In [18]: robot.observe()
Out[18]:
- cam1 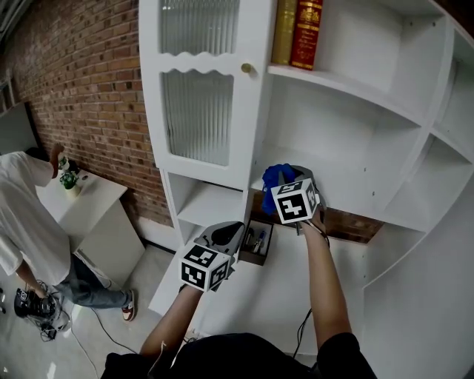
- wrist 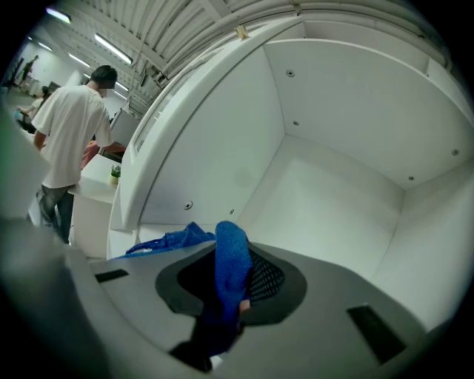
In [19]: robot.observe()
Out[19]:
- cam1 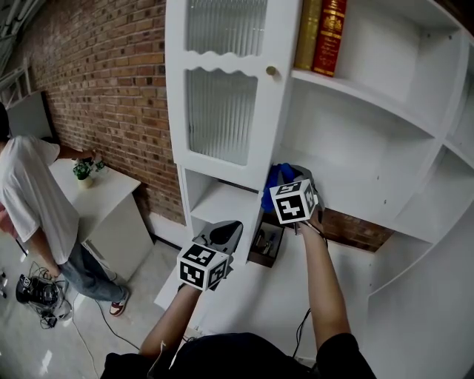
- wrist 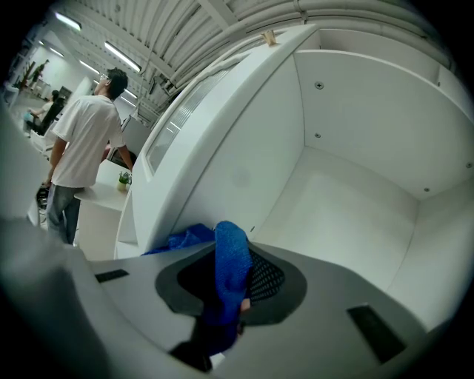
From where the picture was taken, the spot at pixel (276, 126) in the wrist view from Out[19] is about 5.4 inches away.
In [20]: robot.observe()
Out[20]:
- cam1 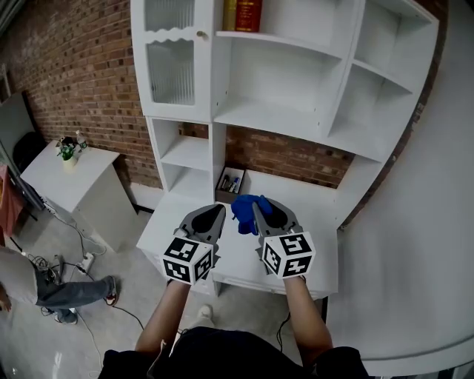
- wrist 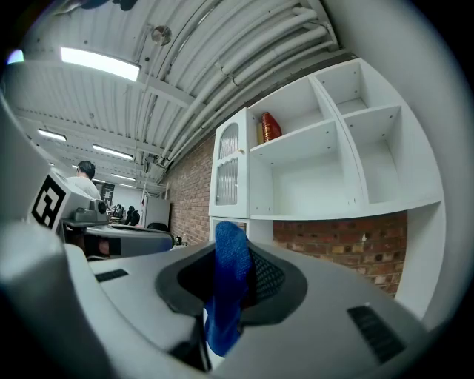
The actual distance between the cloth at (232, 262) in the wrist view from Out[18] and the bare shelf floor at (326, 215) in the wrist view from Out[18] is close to 9.9 inches.
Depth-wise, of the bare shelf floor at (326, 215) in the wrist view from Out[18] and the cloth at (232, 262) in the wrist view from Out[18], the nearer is the cloth.
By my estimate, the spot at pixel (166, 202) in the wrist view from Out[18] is 4.8 inches from the camera.
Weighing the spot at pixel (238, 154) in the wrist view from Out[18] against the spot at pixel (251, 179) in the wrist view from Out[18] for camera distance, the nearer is the spot at pixel (238, 154) in the wrist view from Out[18].
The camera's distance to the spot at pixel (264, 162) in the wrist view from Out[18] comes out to 11.0 inches.
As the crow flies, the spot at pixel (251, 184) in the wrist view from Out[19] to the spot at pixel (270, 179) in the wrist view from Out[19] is 2.4 inches.
